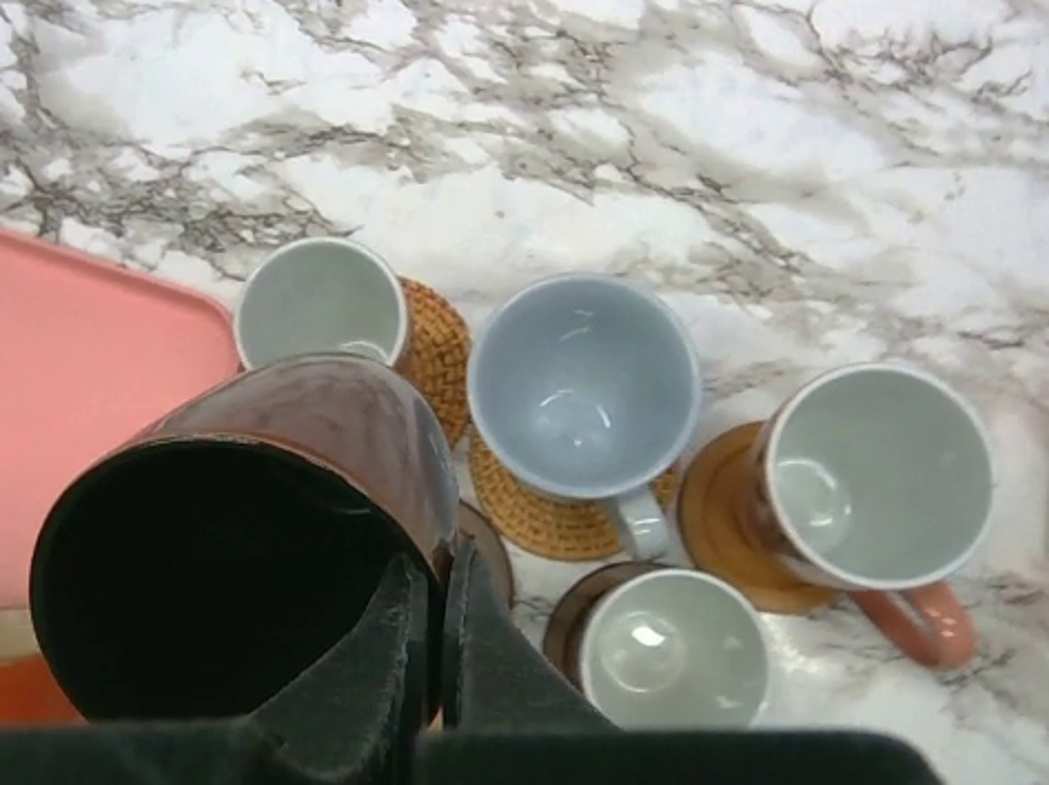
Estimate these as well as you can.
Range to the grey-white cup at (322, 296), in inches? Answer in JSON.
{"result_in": 14.2}
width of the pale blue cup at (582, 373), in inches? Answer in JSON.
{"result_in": 3.3}
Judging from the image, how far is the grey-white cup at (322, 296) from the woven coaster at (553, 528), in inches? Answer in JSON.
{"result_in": 5.8}
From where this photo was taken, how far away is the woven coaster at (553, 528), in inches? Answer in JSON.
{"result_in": 16.0}
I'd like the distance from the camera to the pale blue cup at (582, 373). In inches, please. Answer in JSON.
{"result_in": 14.9}
